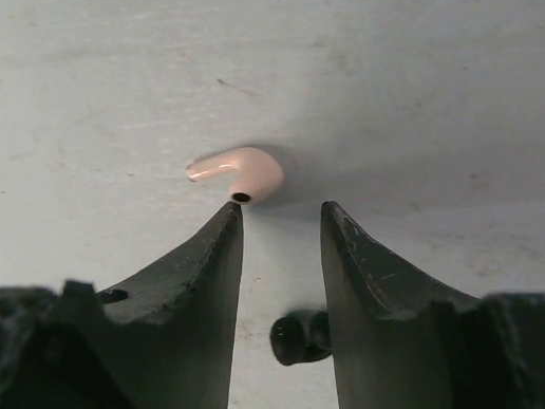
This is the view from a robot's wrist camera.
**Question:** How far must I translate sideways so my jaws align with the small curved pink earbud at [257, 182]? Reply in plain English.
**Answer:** That's 7 millimetres left.

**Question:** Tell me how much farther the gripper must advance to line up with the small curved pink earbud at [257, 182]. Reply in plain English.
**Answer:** Approx. 6 millimetres.

